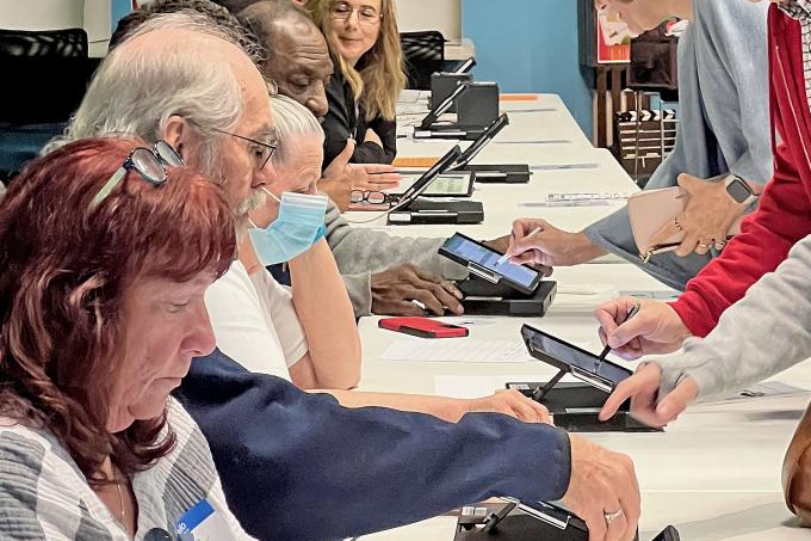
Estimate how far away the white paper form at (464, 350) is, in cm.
338.5
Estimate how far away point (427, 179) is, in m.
5.047
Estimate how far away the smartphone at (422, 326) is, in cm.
363.1
